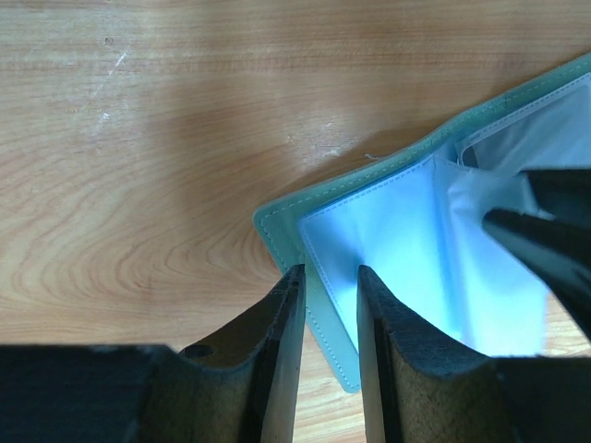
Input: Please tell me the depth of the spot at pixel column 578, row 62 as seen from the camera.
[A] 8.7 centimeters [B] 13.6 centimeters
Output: [B]
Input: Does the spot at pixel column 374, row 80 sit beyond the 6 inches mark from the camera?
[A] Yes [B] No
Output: [B]
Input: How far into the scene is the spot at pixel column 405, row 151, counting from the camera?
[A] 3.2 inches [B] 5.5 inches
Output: [B]
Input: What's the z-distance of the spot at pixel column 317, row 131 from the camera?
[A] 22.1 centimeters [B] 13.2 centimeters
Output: [B]
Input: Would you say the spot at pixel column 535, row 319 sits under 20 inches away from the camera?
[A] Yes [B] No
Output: [A]
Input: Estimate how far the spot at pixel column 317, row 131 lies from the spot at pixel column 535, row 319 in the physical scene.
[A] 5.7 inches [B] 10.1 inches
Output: [A]
